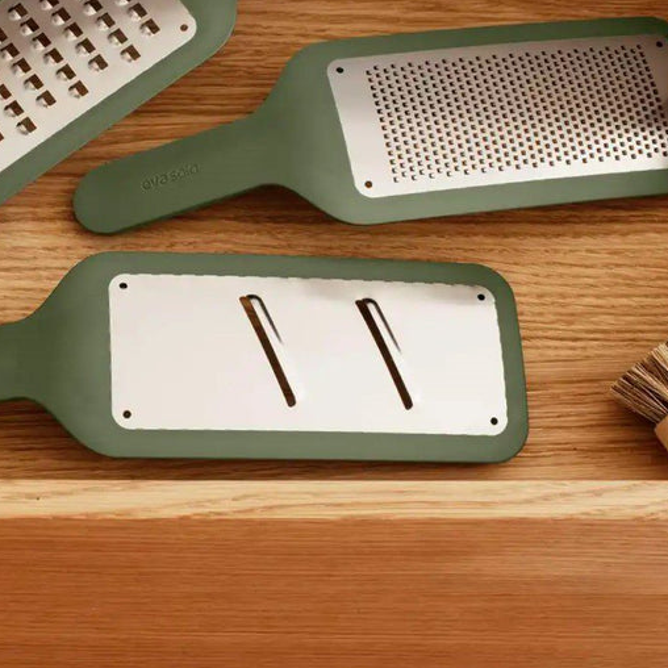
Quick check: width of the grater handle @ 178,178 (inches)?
I'd put it at 1.2 inches.
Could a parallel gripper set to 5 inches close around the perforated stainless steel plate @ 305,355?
Yes.
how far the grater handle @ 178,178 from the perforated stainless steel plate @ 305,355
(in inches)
Roughly 4.0 inches in a straight line.
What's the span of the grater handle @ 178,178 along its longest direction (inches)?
3.6 inches end to end.
